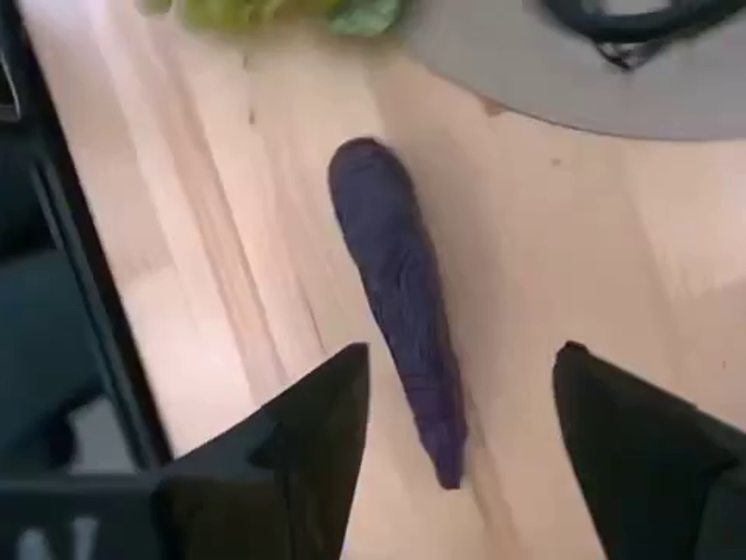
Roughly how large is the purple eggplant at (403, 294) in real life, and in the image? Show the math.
Physical size ≈ 16.0 cm
Edges: (356, 140), (461, 479)
Size in the image = √((461 − 356)² + (479 − 140)²) = 355 px
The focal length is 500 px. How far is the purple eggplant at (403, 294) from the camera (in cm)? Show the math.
Depth = focal length × physical size ÷ size in the image = 500 × 16.0 ÷ 355 = 22.5 cm
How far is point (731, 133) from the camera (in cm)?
19.9
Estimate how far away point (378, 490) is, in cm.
26.0
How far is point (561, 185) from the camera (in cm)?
21.9
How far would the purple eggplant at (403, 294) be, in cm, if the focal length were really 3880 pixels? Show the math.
Depth = focal length × physical size ÷ size in the image = 3880 × 16.0 ÷ 355 = 174.9 cm
